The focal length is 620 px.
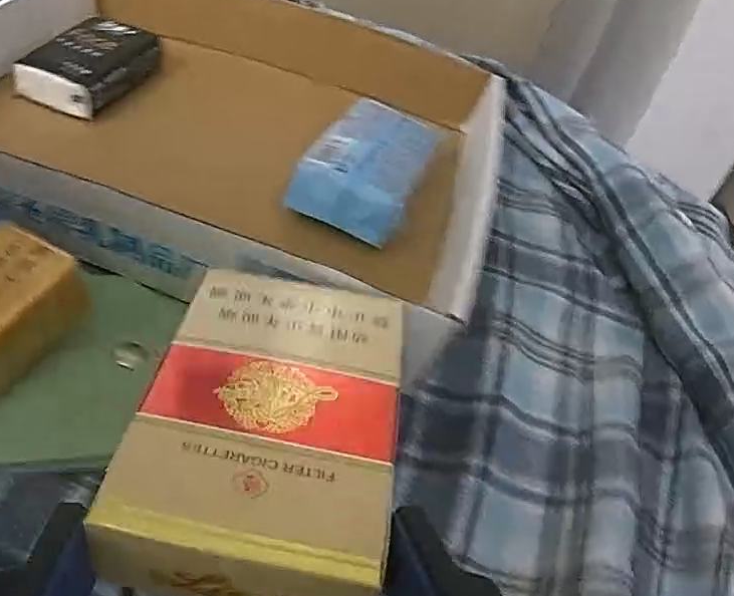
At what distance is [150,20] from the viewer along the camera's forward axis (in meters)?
0.321

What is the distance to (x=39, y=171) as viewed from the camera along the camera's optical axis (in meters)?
0.174

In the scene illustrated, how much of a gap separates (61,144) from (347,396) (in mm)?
191

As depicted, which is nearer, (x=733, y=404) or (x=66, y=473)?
(x=66, y=473)

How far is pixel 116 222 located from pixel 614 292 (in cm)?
22.9

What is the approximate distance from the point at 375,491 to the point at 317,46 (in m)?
0.266

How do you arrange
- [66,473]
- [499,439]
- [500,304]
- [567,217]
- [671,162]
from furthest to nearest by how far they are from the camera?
[671,162], [567,217], [500,304], [499,439], [66,473]

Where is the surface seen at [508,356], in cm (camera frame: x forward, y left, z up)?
(23.2, -5.5, -2.1)

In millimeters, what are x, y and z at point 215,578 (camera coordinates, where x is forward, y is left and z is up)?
(103, 27, -52)

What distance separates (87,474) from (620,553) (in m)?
0.167

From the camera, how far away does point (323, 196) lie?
235 mm

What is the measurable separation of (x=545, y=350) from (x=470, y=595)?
0.169m

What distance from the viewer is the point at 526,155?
32.6 cm

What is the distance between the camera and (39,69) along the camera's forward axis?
246mm

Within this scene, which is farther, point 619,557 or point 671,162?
point 671,162

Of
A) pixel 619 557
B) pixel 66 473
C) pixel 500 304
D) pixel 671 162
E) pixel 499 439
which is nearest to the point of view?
pixel 66 473

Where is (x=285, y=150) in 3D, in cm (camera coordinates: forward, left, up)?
(27.7, 3.5, 6.8)

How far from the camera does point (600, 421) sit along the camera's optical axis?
0.736 ft

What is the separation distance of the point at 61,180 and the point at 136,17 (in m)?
0.199

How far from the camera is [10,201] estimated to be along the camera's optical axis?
0.613 feet

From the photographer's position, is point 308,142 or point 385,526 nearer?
point 385,526

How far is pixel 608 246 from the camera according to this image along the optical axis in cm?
30.6

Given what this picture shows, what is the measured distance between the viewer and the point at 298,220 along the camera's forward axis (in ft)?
0.806
